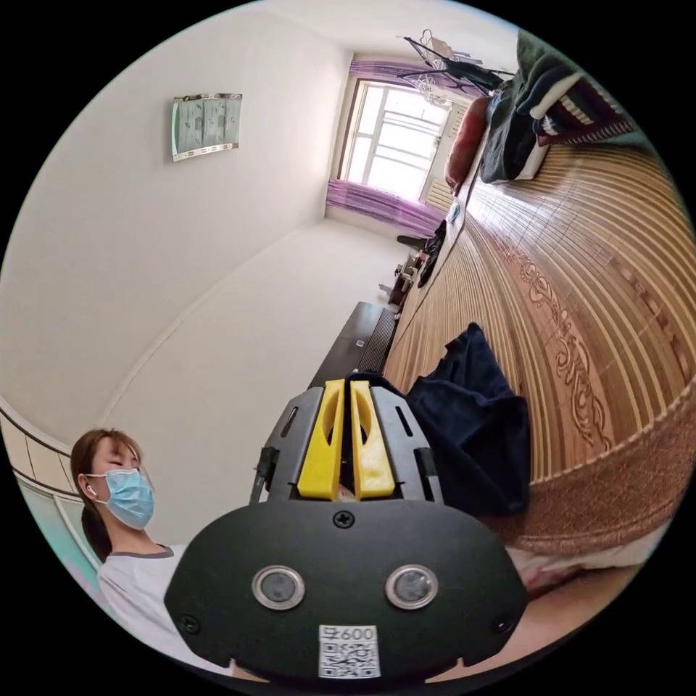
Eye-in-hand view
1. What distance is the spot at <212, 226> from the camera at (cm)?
227 cm.
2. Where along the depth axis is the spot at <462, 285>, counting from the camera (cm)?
67 cm.
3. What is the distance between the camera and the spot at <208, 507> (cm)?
142 cm.
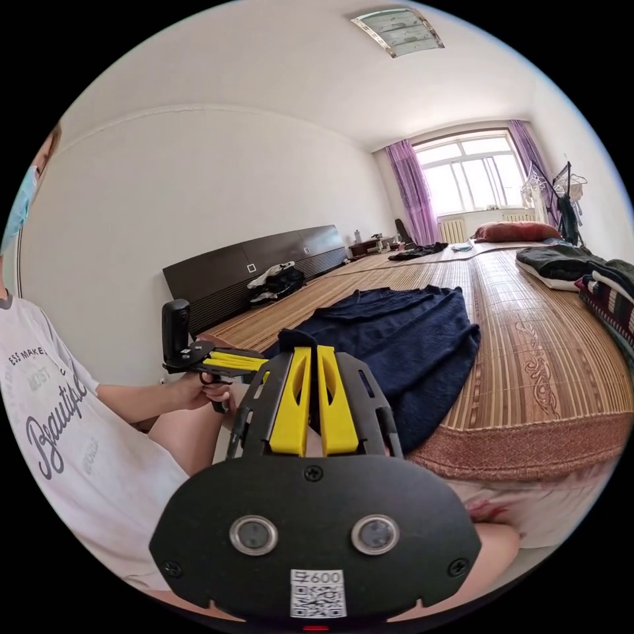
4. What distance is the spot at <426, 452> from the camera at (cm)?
19 cm.
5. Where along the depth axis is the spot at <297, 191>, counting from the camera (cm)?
230 cm.
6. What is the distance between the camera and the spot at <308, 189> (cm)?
242 cm.
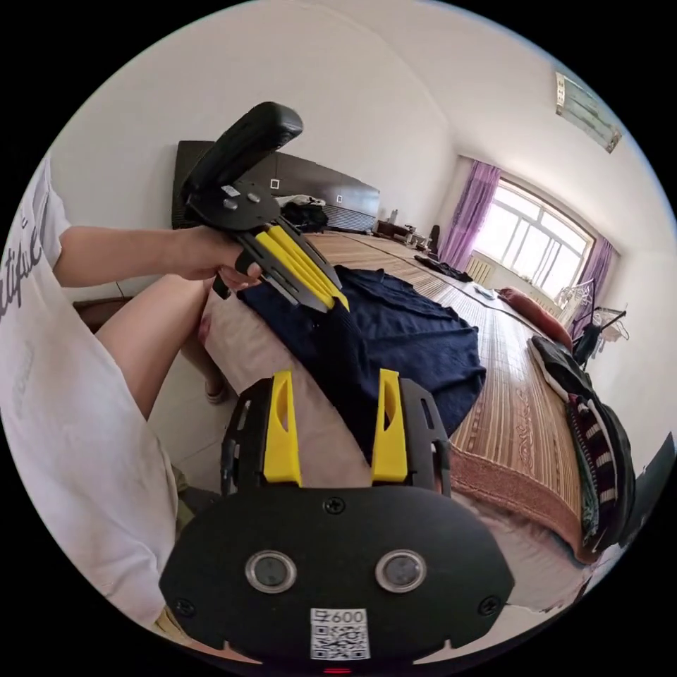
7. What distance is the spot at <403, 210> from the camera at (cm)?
298 cm.
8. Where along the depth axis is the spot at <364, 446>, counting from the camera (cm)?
27 cm.
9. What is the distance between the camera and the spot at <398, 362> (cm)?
40 cm.
